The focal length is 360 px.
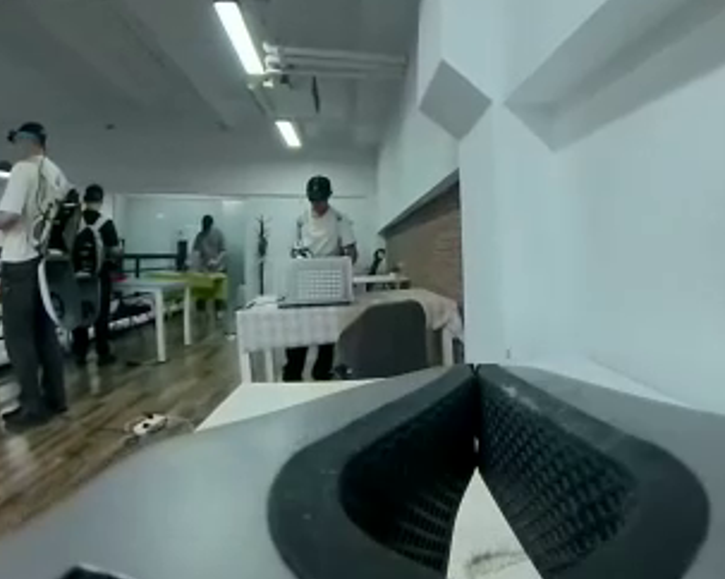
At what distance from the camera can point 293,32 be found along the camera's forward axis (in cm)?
310.3

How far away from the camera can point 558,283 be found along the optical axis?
36.98 inches

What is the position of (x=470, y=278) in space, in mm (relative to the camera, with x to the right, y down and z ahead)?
(374, -29, 1248)

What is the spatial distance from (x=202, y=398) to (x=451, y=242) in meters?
2.363

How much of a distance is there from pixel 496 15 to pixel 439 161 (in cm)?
107.9

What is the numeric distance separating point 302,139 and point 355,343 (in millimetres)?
4753

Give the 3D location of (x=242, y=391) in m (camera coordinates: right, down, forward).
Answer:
(-0.267, 0.229, 0.845)

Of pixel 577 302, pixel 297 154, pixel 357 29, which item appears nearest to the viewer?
pixel 577 302

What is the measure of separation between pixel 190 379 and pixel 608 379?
11.681 ft

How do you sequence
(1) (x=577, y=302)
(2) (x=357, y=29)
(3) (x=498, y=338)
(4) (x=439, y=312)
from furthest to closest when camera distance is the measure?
1. (2) (x=357, y=29)
2. (4) (x=439, y=312)
3. (3) (x=498, y=338)
4. (1) (x=577, y=302)

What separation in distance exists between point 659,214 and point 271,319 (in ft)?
6.037

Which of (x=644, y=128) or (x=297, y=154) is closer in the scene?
(x=644, y=128)

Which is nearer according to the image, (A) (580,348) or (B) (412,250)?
(A) (580,348)

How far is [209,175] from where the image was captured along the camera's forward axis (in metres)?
5.667

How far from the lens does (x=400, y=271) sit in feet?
14.487

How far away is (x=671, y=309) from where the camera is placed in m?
0.548

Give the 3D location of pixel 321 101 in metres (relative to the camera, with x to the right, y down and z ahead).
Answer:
(-0.655, -2.486, 4.549)

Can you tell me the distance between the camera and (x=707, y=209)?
1.393 feet

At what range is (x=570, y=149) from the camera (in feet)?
2.655

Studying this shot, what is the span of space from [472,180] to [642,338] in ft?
2.450

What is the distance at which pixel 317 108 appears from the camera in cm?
424.2

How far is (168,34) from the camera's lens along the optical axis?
3.284 m
